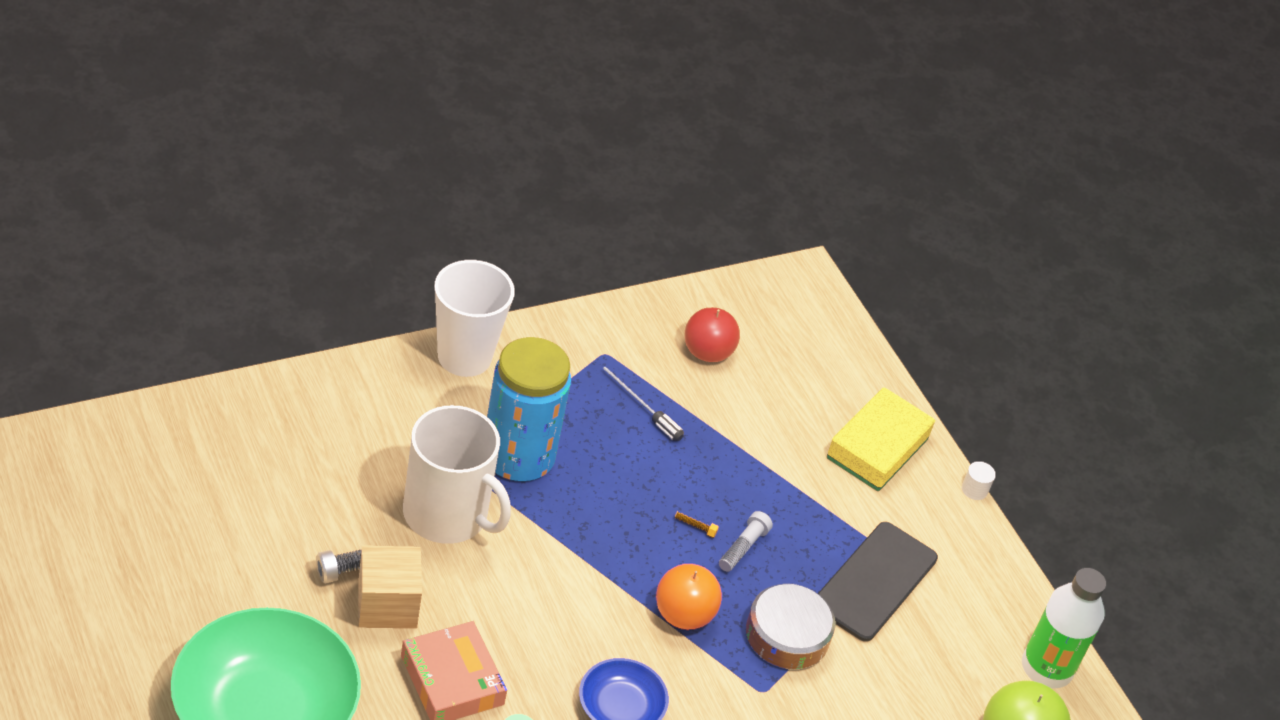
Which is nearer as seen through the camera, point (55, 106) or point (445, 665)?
point (445, 665)

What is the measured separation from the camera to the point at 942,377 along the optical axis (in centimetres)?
362.0

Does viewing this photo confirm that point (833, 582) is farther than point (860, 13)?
No

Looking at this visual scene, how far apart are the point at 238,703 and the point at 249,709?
0.040 feet

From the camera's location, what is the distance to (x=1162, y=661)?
328.3 centimetres

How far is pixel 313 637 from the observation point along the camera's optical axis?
6.779 feet

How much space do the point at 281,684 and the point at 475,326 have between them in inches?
17.45

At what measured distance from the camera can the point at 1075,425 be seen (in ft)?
11.79

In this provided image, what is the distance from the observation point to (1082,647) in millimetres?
2148

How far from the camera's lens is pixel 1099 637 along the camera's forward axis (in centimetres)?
329.5

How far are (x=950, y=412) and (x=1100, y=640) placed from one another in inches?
18.59

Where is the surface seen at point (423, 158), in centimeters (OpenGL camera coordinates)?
(-37.3, 34.7, -378.5)

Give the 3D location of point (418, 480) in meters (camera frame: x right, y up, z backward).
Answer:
(-0.217, -0.118, -2.150)

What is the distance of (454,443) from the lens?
221.4cm

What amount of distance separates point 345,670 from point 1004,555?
0.71 m

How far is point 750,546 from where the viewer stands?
2.24 metres

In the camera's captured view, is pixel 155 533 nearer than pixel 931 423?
Yes
